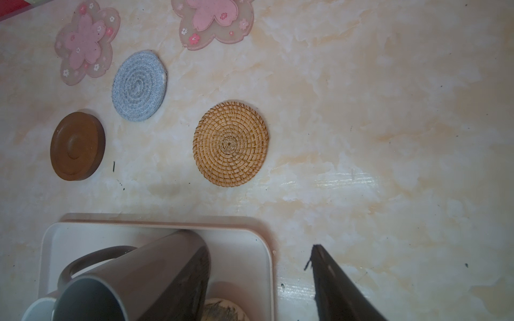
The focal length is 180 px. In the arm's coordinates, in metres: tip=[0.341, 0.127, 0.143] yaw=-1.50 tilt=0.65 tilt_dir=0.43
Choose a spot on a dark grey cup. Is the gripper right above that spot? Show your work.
Dark grey cup: at (133, 280)
Spot straight below the gripper: (284, 212)
Offset right in the image ~ -0.110 m
Offset up in the image ~ -0.037 m
Image right, in the arm's axes = (cos(yaw), sin(yaw)) = (cos(-1.50), sin(-1.50)) = (0.071, -0.997)
Image up, in the arm's axes = (-sin(yaw), cos(yaw)) = (0.997, 0.071)
Move = offset right * image right + offset up * image up = -0.110 * (0.071, -0.997) + (-0.037) * (0.997, 0.071) = (-0.045, 0.107) m
Target = tip + move = (0.341, 0.127) + (-0.045, 0.107) = (0.296, 0.234) m
Length of the move = sqrt((-0.045)**2 + 0.107**2) = 0.116 m
Lined up (within 0.02 m)? 0.116 >= 0.02, so no
